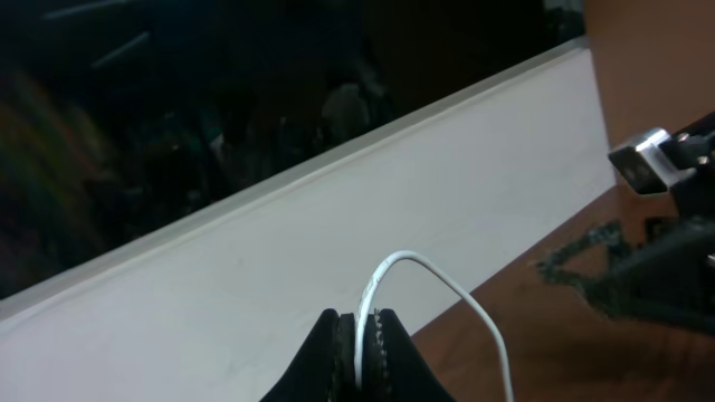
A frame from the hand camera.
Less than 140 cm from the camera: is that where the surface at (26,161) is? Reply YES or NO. YES
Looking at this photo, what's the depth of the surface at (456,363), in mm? about 595 mm
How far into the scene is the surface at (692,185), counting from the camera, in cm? about 23.3 cm
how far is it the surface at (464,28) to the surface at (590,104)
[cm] about 36.0 cm
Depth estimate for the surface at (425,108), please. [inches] about 28.0 in
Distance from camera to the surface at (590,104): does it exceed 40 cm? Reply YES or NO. YES
